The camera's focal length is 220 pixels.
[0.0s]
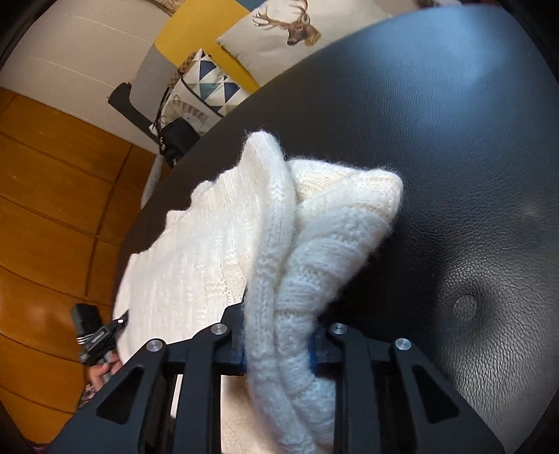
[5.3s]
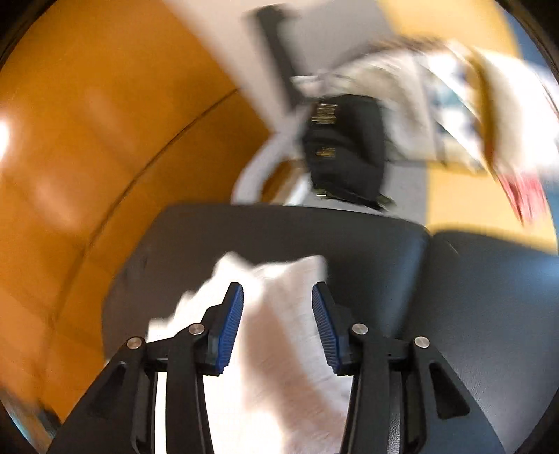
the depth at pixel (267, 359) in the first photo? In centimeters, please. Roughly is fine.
7
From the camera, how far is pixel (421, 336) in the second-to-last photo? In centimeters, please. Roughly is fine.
8
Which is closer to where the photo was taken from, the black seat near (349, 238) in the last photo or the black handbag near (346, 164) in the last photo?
black seat
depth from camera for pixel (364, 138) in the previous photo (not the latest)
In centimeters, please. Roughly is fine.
14
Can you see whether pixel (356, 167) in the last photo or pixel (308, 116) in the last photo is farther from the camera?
pixel (308, 116) in the last photo
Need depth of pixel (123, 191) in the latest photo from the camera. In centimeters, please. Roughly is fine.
70
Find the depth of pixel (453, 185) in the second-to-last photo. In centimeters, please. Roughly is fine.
9
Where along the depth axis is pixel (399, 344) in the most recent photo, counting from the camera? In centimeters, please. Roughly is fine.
7
